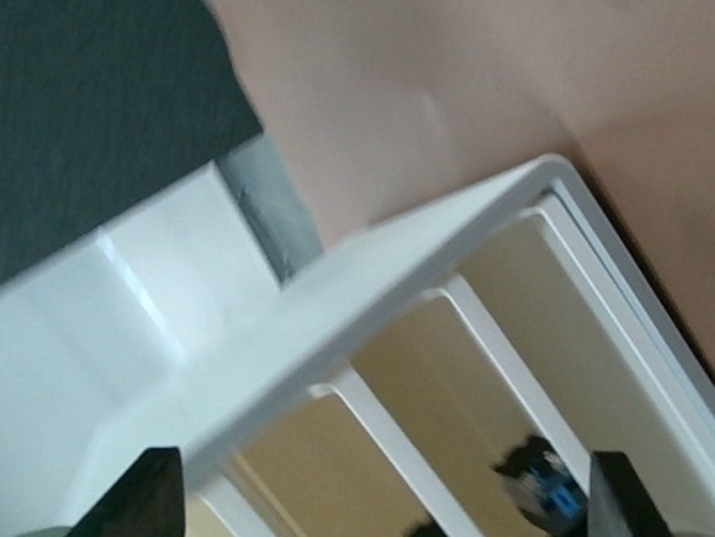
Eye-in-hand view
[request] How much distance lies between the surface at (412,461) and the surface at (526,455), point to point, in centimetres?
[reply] I'd say 8.3 cm.
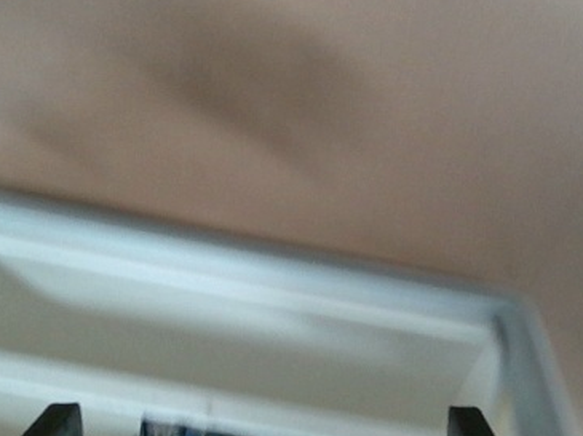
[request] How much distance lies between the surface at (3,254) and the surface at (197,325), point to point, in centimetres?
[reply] I'd say 9.1 cm.
